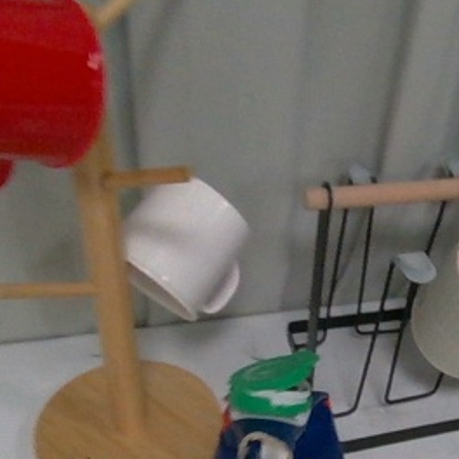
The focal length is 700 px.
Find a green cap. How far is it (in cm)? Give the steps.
Position in the image: (265, 390)
Edge pixels: (230, 379), (306, 384)
Apparent size = √((306 − 230)² + (384 − 379)²) = 76 px
Real size ≈ 2.9 cm
Depth = focal length × real size ÷ apparent size = 700 × 2.9 ÷ 76 = 26.7 cm
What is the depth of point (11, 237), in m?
0.45
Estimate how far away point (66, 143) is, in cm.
29.3
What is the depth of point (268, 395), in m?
0.25
